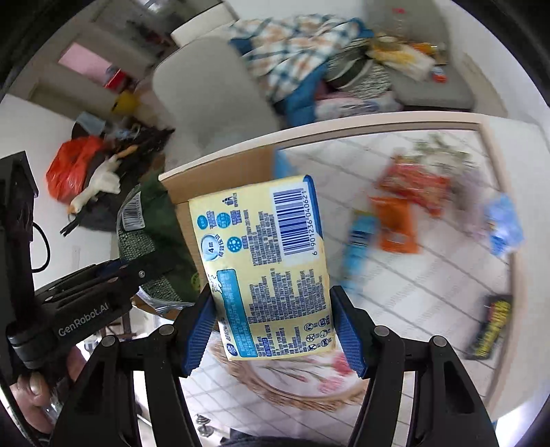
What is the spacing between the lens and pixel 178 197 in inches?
16.95

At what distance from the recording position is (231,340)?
0.109 meters

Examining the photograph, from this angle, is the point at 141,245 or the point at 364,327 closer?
the point at 364,327

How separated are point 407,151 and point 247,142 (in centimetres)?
32.1

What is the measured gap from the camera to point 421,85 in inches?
20.43

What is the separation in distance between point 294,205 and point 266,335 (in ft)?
0.236

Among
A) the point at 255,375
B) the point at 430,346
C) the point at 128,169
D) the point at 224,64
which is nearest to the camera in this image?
the point at 430,346

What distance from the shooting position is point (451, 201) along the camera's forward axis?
9.93 inches

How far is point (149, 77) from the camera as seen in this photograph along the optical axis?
258.4 centimetres

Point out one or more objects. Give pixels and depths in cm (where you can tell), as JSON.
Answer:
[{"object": "orange bag", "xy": [395, 222], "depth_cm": 26.0}, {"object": "patterned table", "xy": [413, 275], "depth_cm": 26.8}, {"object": "yellow tissue pack", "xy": [268, 261], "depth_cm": 10.6}, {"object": "blue tissue pack", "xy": [505, 222]}, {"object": "red snack bag", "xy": [416, 186], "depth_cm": 25.9}, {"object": "long blue packet", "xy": [358, 247], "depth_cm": 29.3}]

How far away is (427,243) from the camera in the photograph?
0.265 meters

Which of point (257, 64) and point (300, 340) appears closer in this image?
point (300, 340)

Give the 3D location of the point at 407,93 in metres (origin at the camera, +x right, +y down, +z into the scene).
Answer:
(0.515, -0.538, 0.552)

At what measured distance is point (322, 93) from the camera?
75.0 cm

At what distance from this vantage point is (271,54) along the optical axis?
61.9 centimetres

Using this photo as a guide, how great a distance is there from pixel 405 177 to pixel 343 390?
14.27 inches

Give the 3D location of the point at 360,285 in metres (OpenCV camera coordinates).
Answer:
(0.134, 0.080, 0.301)

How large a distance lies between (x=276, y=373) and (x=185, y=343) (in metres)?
0.339
